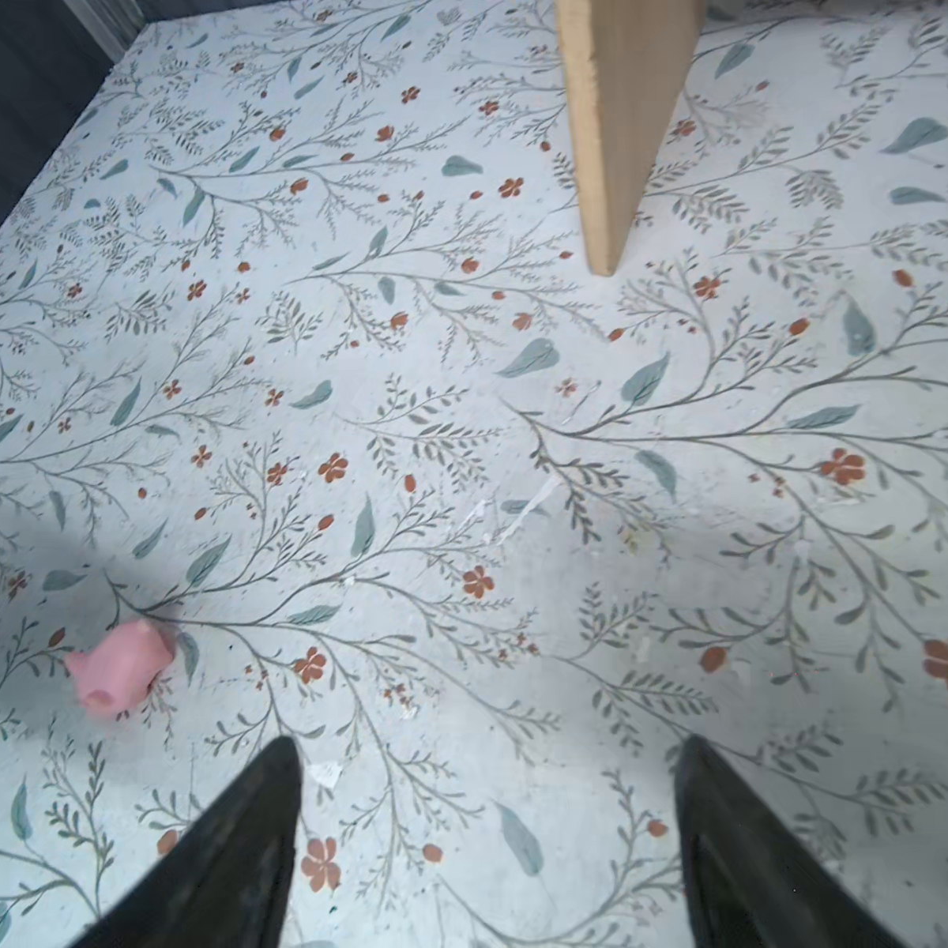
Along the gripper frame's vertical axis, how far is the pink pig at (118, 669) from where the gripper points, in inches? Down by 4.3 inches
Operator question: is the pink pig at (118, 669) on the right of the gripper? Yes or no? No
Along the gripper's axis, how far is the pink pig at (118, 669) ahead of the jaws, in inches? 4.9 inches
